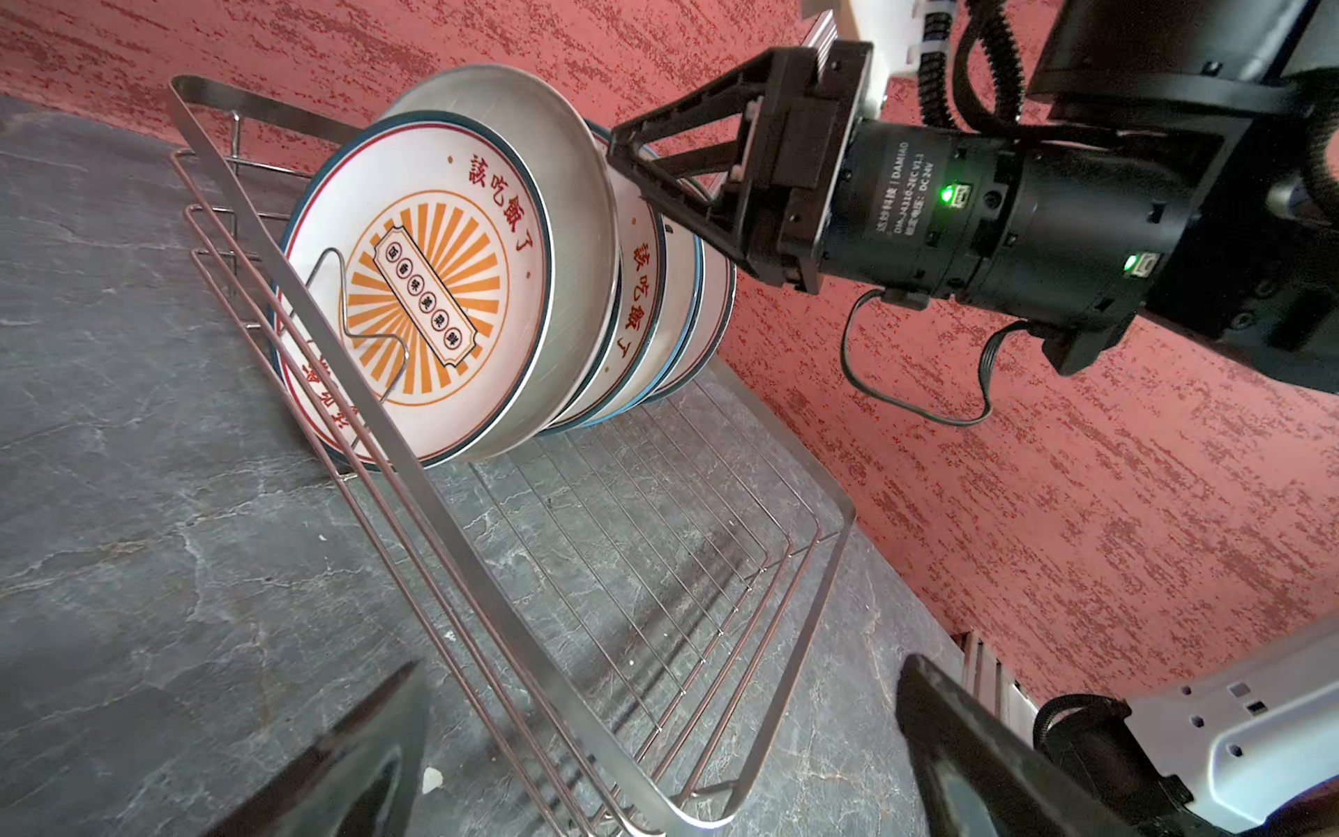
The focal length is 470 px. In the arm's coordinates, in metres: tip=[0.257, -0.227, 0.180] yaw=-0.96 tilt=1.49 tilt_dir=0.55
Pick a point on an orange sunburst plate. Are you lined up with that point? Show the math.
Orange sunburst plate: at (434, 283)
Where the gripper would land if it went straight down: below the image
Error right in the image ≈ -0.107 m
Error up in the image ≈ 0.202 m
Image right, in the arm's axes = (cos(yaw), sin(yaw)) = (cos(-0.96), sin(-0.96)) = (0.574, -0.819)
Image up, in the arm's axes = (-sin(yaw), cos(yaw)) = (0.819, 0.574)
Move = error right * image right + error up * image up = -0.107 * (0.574, -0.819) + 0.202 * (0.819, 0.574) = (0.104, 0.204) m
Goal = tip + move = (0.257, -0.227) + (0.104, 0.204) = (0.361, -0.023) m
Distance to move = sqrt(0.104^2 + 0.204^2) = 0.229 m
Lined up (within 0.02 m)? 0.229 >= 0.02, so no
